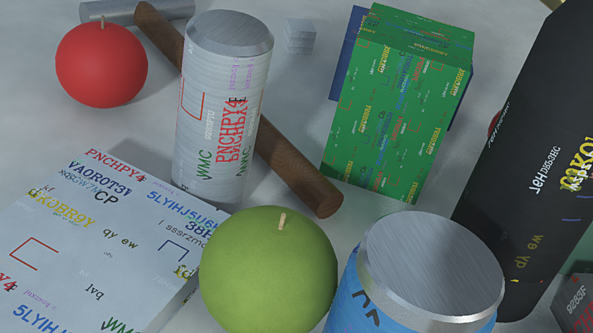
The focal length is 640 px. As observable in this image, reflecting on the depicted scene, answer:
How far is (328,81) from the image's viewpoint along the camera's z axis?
2.036 ft

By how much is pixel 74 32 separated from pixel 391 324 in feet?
1.081

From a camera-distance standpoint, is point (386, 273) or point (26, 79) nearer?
point (386, 273)

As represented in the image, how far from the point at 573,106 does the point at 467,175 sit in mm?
223

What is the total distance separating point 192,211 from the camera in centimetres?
41.5

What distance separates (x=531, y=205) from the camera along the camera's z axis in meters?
0.363

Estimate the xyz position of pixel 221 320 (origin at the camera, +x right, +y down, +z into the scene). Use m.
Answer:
(-0.040, 0.083, 0.345)

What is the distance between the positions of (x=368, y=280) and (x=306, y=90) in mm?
320

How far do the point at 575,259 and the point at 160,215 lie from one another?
289mm

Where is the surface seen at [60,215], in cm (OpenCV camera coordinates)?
(-14.3, 3.0, 39.0)

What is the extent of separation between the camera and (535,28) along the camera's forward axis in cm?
82.7

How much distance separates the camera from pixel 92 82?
1.566 ft

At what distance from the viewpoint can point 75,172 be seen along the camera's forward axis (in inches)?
16.59

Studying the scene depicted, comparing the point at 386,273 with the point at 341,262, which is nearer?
the point at 386,273

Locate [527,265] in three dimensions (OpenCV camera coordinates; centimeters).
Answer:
(14.0, 6.0, 38.8)

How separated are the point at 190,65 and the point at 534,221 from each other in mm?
218

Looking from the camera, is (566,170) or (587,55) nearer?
(587,55)

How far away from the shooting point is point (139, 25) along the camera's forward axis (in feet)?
1.992

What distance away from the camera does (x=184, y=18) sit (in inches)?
26.07

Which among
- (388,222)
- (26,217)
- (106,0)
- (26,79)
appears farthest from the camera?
(106,0)

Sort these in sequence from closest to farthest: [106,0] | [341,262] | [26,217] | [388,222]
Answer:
[388,222] → [26,217] → [341,262] → [106,0]

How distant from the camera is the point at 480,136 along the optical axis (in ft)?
1.959

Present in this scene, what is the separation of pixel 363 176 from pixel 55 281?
0.239 metres
